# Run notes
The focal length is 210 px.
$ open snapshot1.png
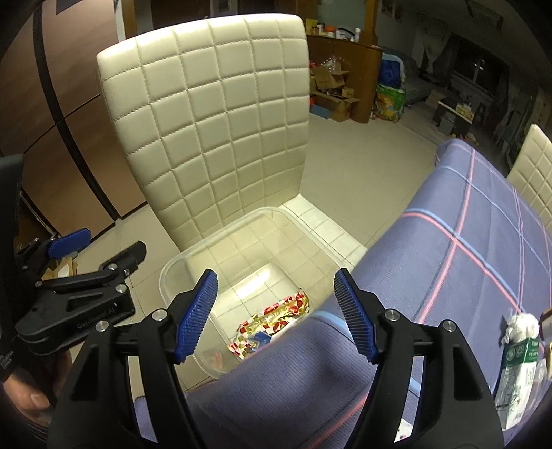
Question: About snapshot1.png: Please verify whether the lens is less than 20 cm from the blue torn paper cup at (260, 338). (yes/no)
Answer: no

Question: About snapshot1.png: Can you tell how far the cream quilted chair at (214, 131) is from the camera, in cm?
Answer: 34.7 cm

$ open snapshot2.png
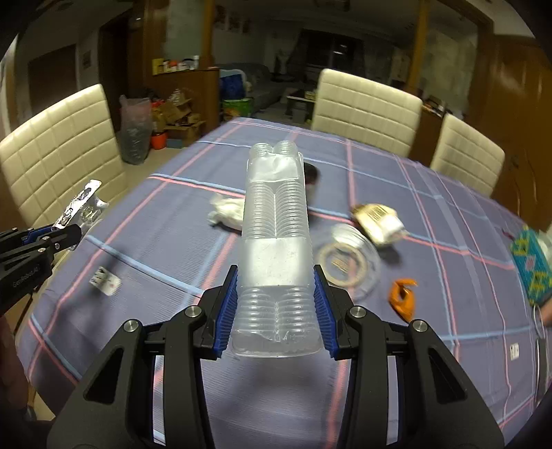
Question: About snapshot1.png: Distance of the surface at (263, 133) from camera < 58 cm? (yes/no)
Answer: yes

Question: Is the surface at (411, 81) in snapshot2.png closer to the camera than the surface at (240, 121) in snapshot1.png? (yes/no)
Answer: no

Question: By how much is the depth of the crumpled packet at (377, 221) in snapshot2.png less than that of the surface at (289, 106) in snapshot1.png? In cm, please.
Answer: 13.7 cm

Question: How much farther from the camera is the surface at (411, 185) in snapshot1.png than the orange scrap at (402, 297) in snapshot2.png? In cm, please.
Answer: 117.3 cm

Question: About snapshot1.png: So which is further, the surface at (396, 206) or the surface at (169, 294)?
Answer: the surface at (396, 206)

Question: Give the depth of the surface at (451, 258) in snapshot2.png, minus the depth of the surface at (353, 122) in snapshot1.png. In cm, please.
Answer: -169.1 cm

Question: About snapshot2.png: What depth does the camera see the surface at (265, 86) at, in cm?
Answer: 373.8 cm

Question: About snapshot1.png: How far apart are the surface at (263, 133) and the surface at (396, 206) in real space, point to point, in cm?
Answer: 117.5 cm

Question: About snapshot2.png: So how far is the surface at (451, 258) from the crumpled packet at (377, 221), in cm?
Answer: 16.6 cm

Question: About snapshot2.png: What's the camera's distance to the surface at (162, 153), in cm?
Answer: 201.8 cm

